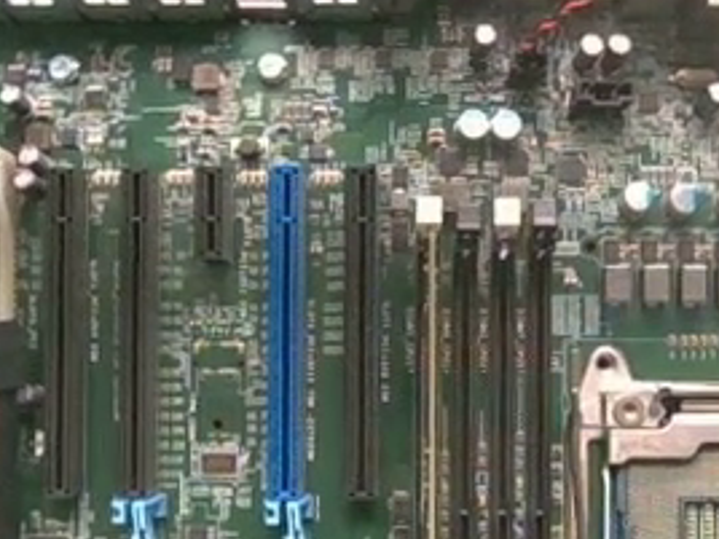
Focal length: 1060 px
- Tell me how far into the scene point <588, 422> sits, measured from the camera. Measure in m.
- 0.285 m
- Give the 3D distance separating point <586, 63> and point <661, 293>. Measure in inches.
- 2.6 in
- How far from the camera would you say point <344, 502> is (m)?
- 0.288 m
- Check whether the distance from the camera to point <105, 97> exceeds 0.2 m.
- yes
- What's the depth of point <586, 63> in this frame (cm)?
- 29.2 cm
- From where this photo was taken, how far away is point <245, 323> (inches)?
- 11.6 in
